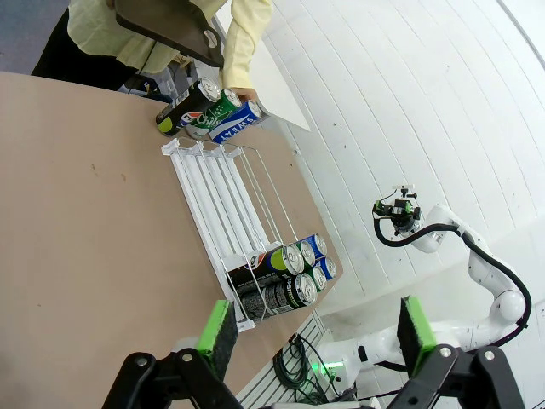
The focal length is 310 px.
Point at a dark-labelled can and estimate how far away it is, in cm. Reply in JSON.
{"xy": [292, 294], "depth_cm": 49.1}
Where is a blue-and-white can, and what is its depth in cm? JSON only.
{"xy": [249, 114], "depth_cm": 68.2}
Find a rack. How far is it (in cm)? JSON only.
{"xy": [210, 169], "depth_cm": 66.6}
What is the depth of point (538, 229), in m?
1.39
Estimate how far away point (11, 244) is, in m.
0.26
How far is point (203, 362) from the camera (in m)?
0.10
